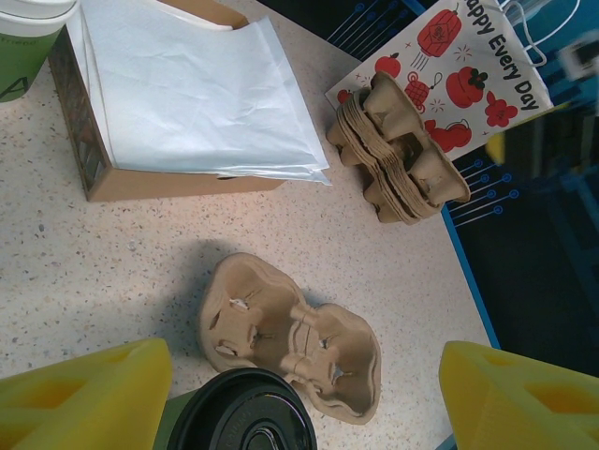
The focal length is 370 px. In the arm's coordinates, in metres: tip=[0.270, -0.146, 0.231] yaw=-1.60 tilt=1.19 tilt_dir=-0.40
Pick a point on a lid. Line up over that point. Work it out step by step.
Lid: pixel (241, 414)
Spot straight below the gripper: (71, 413)
Gap right in the picture ≈ 0.050 m
Gap up in the picture ≈ -0.004 m
Picture right, in the arm's axes = (cos(yaw), sin(yaw)) = (cos(-1.60), sin(-1.60)) = (-0.029, -1.000)
Picture up, in the arm's axes = (-sin(yaw), cos(yaw)) = (1.000, -0.029)
Move = gap right × picture right + gap up × picture up = 0.050 × (-0.029, -1.000) + (-0.004) × (1.000, -0.029) = (-0.005, -0.050) m
Target = tip + move = (0.270, -0.146) + (-0.005, -0.050) = (0.265, -0.196) m
Distance to move = √((-0.005)² + (-0.050)²) = 0.050 m
Lined up already (within 0.02 m)? 0.050 ≥ 0.02, so no
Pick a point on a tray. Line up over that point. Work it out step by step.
Tray: pixel (290, 328)
Spot straight below the gripper: (71, 413)
Gap right in the picture ≈ 0.147 m
Gap up in the picture ≈ 0.078 m
Picture right, in the arm's axes = (cos(yaw), sin(yaw)) = (cos(-1.60), sin(-1.60)) = (-0.029, -1.000)
Picture up, in the arm's axes = (-sin(yaw), cos(yaw)) = (1.000, -0.029)
Move = gap right × picture right + gap up × picture up = 0.147 × (-0.029, -1.000) + 0.078 × (1.000, -0.029) = (0.074, -0.149) m
Target = tip + move = (0.270, -0.146) + (0.074, -0.149) = (0.344, -0.295) m
Distance to move = √(0.074² + (-0.149)²) = 0.166 m
Lined up already (within 0.02 m)? 0.166 ≥ 0.02, so no
